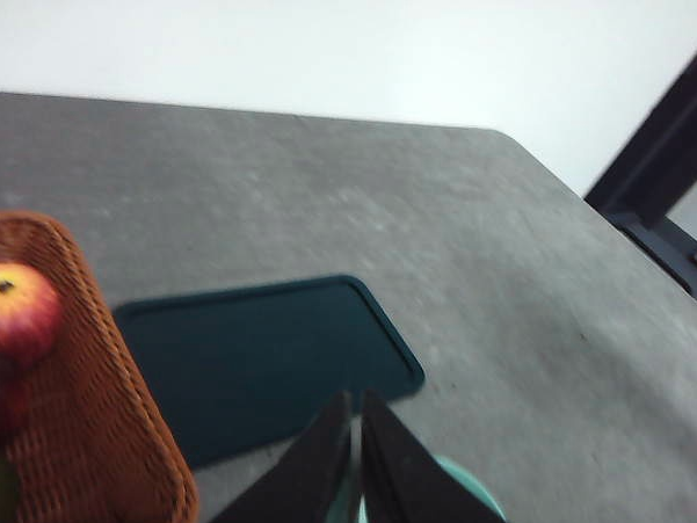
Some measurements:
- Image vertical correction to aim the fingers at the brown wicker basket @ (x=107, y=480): Down.
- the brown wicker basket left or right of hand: Left.
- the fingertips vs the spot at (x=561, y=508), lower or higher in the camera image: Higher.
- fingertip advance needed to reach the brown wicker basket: 166 mm.
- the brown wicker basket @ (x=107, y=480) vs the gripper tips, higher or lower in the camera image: Lower.
